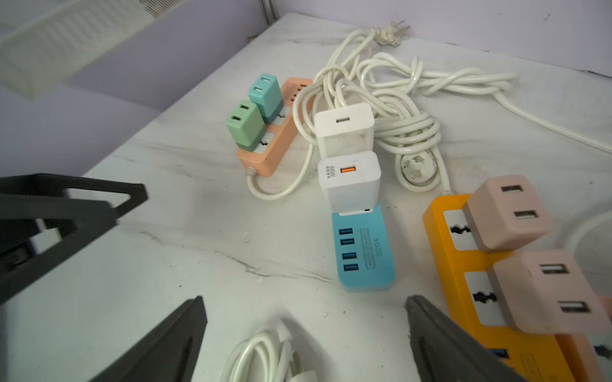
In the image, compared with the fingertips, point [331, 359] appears lower.
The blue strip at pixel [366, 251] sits 4 inches from the gripper's fingertips.
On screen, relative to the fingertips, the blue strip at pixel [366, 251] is higher.
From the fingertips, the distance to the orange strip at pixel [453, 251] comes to 6 inches.
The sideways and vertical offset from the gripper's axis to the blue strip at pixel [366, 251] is 2 inches to the right and 2 inches down.
